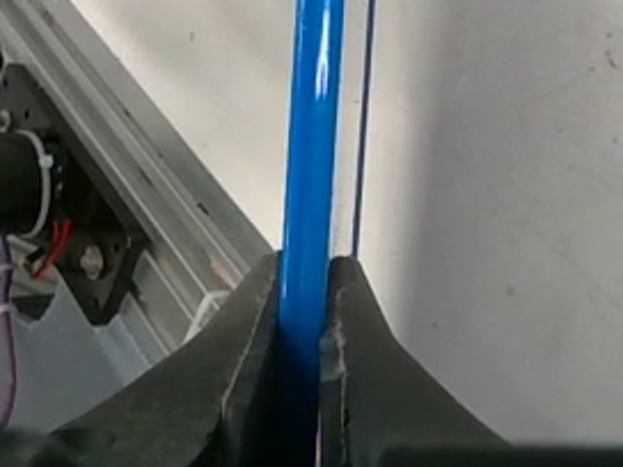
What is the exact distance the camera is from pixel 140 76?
0.496 metres

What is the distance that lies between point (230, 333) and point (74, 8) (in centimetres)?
48.8

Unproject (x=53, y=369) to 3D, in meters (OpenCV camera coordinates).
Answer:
(-0.162, 0.085, 0.576)

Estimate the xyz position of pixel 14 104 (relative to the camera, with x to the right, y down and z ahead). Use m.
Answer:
(-0.195, -0.086, 0.595)

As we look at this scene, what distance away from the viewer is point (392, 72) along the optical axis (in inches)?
13.98

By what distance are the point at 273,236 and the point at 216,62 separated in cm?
9.6

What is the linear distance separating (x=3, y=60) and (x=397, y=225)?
0.351m

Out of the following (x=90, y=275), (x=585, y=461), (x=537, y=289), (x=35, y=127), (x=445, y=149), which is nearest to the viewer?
(x=585, y=461)

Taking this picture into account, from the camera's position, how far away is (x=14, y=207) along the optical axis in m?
0.522

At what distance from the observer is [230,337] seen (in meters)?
0.111

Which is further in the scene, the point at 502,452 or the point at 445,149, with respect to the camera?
the point at 445,149

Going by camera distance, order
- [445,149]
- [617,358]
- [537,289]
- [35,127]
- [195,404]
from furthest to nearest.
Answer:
[35,127] → [445,149] → [537,289] → [617,358] → [195,404]

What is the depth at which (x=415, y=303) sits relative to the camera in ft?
1.147

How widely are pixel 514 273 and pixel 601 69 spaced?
7.6 centimetres

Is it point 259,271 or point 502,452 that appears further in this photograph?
point 259,271

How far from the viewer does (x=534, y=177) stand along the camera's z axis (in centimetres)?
30.7

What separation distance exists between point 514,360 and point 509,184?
62 millimetres

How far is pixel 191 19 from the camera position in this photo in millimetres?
459

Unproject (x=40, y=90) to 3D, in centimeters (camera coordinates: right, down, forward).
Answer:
(-17.5, -9.3, 58.0)

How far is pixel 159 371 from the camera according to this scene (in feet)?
0.327

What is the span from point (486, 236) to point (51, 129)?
0.329 meters

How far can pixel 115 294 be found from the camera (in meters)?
0.510

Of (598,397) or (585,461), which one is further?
(598,397)
